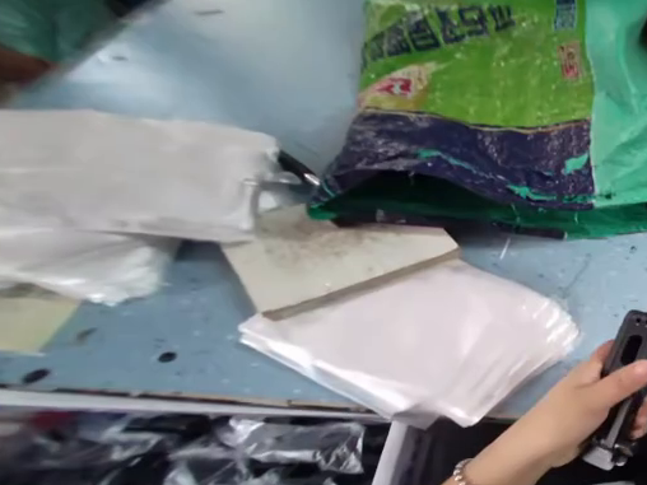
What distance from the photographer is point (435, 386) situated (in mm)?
414

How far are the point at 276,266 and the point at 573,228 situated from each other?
306mm

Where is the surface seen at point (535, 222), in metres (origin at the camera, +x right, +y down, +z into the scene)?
(0.193, -0.046, 0.479)

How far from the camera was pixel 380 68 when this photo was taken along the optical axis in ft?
2.289

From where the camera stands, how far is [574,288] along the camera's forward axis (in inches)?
16.74

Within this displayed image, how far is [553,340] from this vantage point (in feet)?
1.258

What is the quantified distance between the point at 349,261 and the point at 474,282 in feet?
0.423

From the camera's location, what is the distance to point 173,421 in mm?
938

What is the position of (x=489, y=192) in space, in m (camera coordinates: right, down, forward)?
(0.121, -0.073, 0.416)

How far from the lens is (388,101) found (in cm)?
58.3

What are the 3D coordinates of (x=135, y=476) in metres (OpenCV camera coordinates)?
(-0.261, 0.470, 0.889)

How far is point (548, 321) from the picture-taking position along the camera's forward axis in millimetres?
400

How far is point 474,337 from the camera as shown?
16.61 inches

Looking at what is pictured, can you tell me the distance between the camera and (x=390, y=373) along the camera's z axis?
1.444 ft
